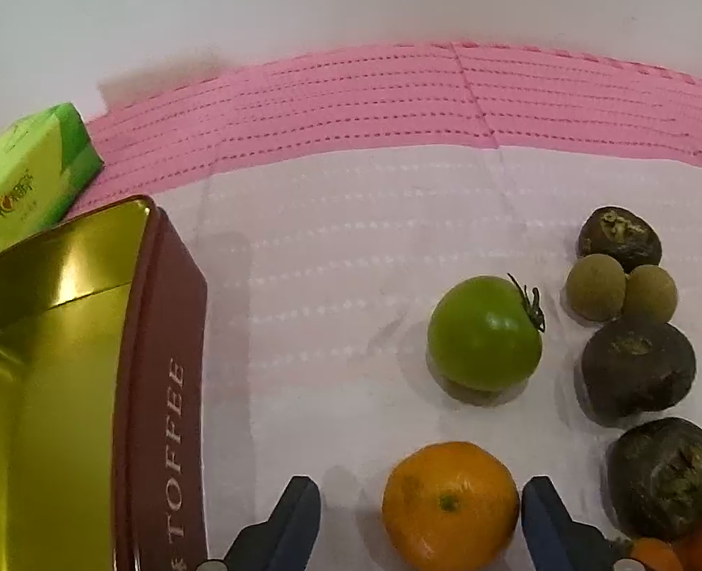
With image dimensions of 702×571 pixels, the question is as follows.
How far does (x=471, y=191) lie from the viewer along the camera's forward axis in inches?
7.87

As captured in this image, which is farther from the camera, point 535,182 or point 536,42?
point 536,42

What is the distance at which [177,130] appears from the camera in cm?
28.2

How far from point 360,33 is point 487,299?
0.905 ft

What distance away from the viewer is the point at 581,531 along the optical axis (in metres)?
0.072

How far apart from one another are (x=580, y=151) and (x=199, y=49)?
0.293 meters

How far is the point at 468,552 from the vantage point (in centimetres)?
9.2

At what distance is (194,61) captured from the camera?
1.035ft

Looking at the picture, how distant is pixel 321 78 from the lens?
287mm

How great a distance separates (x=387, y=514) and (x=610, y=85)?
325 millimetres

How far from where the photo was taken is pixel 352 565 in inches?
4.45

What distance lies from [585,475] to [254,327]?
0.134 metres

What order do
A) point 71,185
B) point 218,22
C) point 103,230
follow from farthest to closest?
point 218,22 → point 71,185 → point 103,230

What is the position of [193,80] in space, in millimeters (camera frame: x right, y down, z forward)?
(-137, -177, 325)

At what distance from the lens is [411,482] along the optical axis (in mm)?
103

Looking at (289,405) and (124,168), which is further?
(124,168)

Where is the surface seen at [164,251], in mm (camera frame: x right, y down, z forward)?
(-68, -15, 150)

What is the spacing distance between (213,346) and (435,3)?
0.290 meters

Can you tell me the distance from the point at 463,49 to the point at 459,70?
37mm

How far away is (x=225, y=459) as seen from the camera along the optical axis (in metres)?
0.140

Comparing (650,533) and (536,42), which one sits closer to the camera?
(650,533)

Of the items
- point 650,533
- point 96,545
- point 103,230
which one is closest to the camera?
point 650,533

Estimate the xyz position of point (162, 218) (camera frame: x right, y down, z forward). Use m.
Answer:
(-0.070, -0.027, 0.152)
